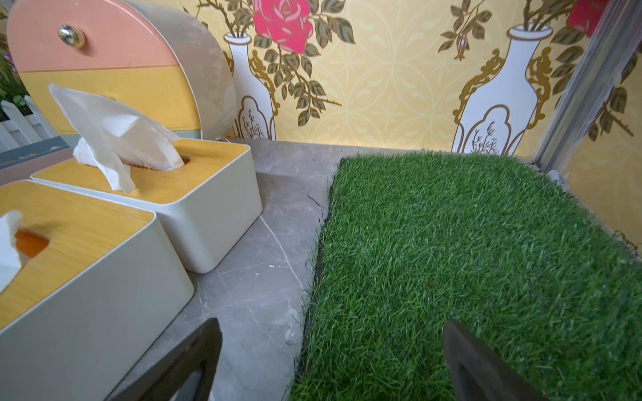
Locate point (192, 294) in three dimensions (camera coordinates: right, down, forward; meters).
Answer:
(-0.141, 0.091, 0.233)

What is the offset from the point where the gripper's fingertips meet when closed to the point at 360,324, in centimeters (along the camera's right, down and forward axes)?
(2.8, 4.9, 10.0)

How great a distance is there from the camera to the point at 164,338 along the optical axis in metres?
0.202

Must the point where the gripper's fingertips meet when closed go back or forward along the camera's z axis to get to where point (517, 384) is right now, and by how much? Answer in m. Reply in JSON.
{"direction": "back", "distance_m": 0.033}

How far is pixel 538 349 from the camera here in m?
0.177

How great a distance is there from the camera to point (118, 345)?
6.83 inches

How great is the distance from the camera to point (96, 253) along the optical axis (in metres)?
0.160

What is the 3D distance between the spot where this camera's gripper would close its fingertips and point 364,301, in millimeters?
126

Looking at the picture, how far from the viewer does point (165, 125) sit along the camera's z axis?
1.120ft

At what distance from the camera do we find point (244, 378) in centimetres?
17.6

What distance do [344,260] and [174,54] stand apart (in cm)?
33.6

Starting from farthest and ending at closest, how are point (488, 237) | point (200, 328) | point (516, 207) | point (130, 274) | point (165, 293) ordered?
point (516, 207), point (488, 237), point (165, 293), point (130, 274), point (200, 328)

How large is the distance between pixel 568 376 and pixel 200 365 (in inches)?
9.62

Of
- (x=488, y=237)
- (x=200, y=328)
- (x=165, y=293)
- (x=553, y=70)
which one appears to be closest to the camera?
(x=200, y=328)

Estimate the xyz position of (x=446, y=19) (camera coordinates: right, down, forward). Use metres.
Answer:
(0.209, -0.301, 0.400)

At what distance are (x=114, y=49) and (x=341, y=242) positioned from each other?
366 millimetres

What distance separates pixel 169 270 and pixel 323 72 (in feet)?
1.440

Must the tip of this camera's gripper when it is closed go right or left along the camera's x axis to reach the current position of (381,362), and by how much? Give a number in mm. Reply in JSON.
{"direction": "right", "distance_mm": 40}

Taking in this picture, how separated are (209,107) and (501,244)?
1.499 ft

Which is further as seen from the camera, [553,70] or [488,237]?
[553,70]

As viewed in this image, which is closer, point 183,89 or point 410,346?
point 410,346

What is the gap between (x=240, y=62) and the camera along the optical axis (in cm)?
50.8

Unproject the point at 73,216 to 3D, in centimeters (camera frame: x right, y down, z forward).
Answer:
(-22.0, 1.2, 19.4)

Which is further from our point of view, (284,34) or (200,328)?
(284,34)

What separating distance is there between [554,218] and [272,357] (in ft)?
1.195

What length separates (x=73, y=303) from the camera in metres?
0.143

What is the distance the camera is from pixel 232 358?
187 mm
